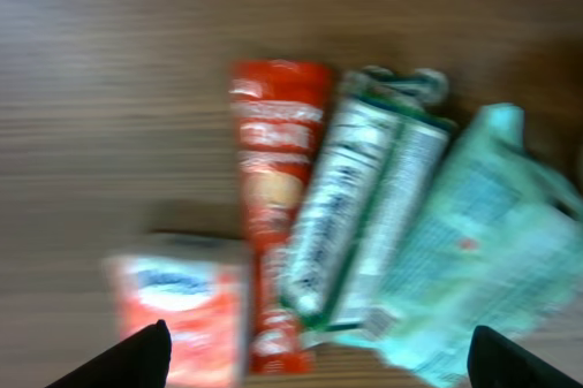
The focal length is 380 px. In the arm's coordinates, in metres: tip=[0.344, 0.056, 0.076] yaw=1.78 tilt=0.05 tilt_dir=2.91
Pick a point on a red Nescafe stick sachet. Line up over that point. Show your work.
Red Nescafe stick sachet: pixel (280, 92)
Where the gripper would land: (316, 235)
Error right in the image: about -0.014 m
Error up in the image: about 0.055 m
Image right, in the arm's axes = (cos(yaw), sin(yaw)) = (cos(1.78), sin(1.78)) = (-0.208, 0.978)
Image up, in the arm's axes = (-sin(yaw), cos(yaw)) = (-0.978, -0.208)
Move = error right * image right + error up * image up = -0.014 * (-0.208, 0.978) + 0.055 * (-0.978, -0.208) = (-0.051, -0.025) m
Goal = tip + move = (0.344, 0.056) + (-0.051, -0.025) = (0.293, 0.031) m
Distance to move = sqrt((-0.051)^2 + (-0.025)^2) = 0.057 m
Lined up before the move (within 0.02 m)? 0.057 >= 0.02, so no
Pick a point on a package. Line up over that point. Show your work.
Package: pixel (178, 275)
Where the gripper would land: (316, 235)
Error right in the image: about -0.059 m
Error up in the image: about -0.020 m
Image right, in the arm's axes = (cos(yaw), sin(yaw)) = (cos(1.78), sin(1.78)) = (-0.208, 0.978)
Image up, in the arm's axes = (-sin(yaw), cos(yaw)) = (-0.978, -0.208)
Move = error right * image right + error up * image up = -0.059 * (-0.208, 0.978) + (-0.020) * (-0.978, -0.208) = (0.032, -0.054) m
Goal = tip + move = (0.344, 0.056) + (0.032, -0.054) = (0.376, 0.002) m
Distance to move = sqrt(0.032^2 + (-0.054)^2) = 0.063 m
Lined up before the move (within 0.02 m)? 0.063 >= 0.02, so no
